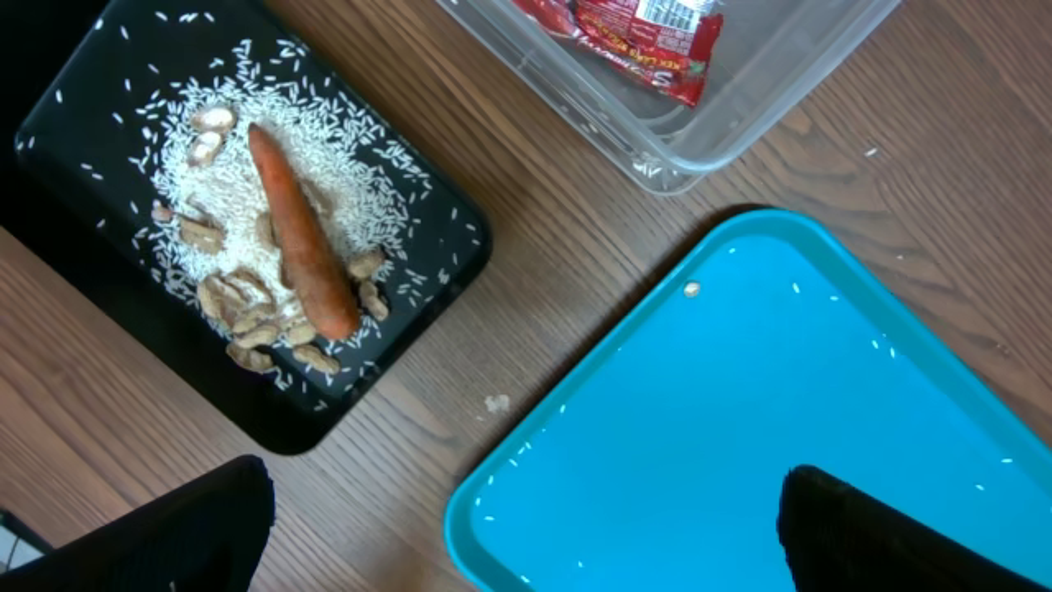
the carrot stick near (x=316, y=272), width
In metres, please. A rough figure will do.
roughly 0.02 metres

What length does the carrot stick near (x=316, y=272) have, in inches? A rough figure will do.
roughly 5 inches

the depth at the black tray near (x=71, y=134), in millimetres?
roughly 316 millimetres

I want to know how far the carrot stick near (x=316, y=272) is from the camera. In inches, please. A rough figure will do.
roughly 12 inches

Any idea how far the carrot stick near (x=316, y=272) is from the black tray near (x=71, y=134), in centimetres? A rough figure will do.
roughly 18 centimetres

